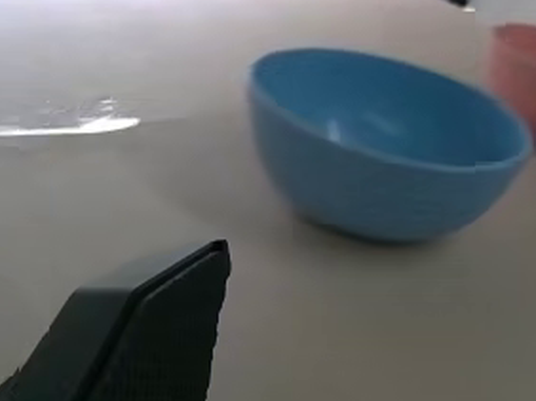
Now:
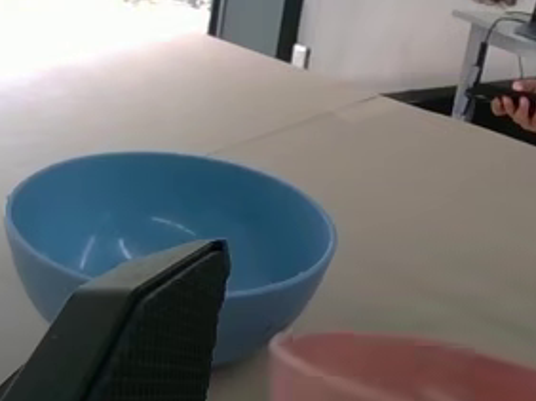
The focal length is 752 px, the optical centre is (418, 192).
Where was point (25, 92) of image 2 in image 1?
[247, 7]
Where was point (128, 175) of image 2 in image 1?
[347, 68]
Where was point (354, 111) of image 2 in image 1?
out of view
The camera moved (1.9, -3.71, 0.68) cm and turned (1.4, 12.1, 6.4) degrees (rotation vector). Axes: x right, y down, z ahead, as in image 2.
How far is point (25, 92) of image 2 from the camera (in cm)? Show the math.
Match in image 1: (247, 7)
Lens distortion: too large to triangulate
Depth by eye ≈ 56.4 cm
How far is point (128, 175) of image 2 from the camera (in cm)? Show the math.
Match in image 1: (347, 68)
Lens distortion: small
With the camera's turn undone = (347, 68) rotated by (-1.4, -12.1, -6.4) degrees = (169, 100)
Parallax in y = 100 − 175 = -75 px
Pixels from centre = 100 − 192 = -92 px
Depth = (focal length × move down − pixels from centre × move ahead) ÷ parallax = (752 × (-3.71) − (-92) × 0.68) ÷ (-75) = (-2789.92 − (-62.56)) ÷ (-75) = -2727.36 ÷ (-75) = 36.4 cm
